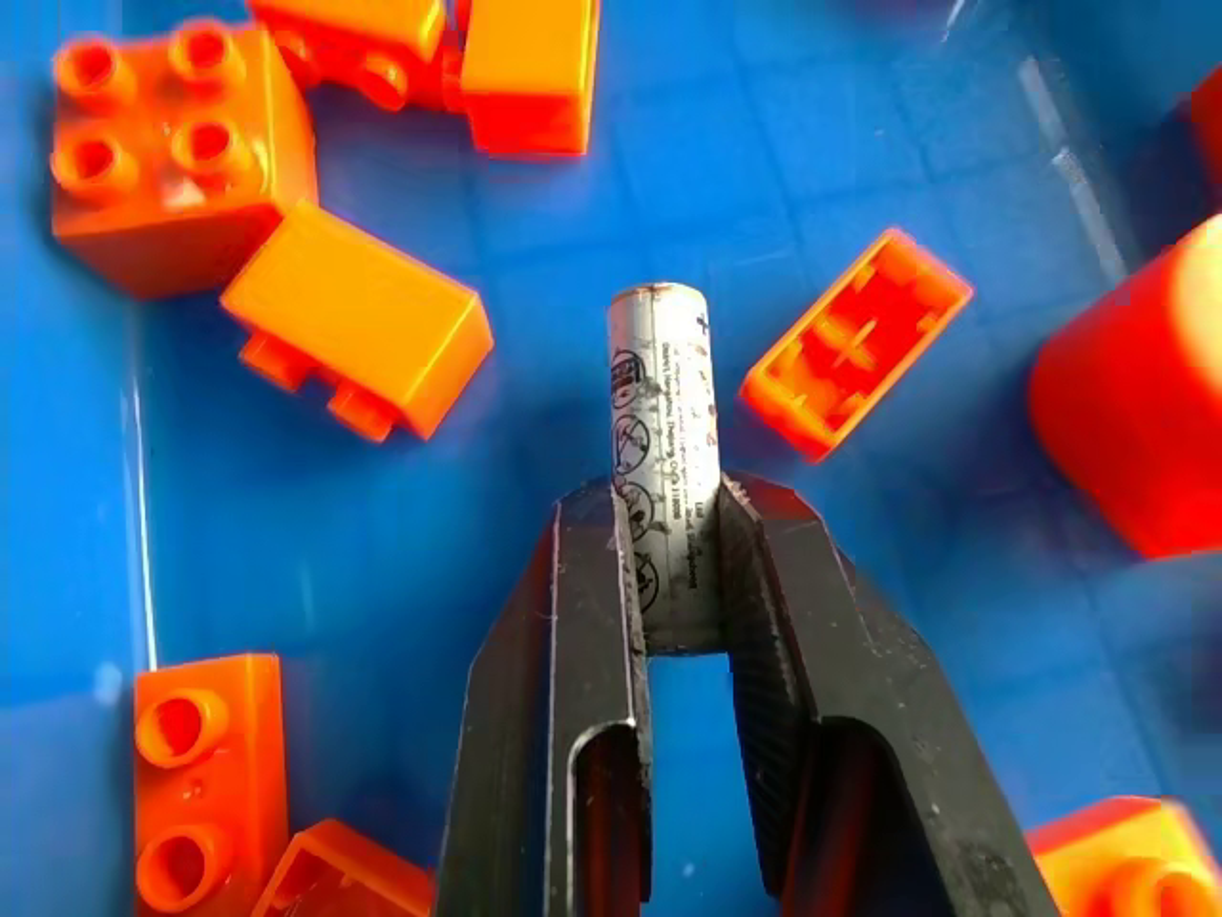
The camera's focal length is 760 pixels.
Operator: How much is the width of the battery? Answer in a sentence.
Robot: My estimate is 0.5 inches.
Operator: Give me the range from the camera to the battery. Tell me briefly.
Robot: Depth: 3.7 inches.
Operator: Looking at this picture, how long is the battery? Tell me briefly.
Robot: About 1.9 inches, I think.
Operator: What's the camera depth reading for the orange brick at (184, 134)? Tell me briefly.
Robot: Roughly 4.1 inches from the viewpoint.
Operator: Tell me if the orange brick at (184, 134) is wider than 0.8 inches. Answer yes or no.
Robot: yes
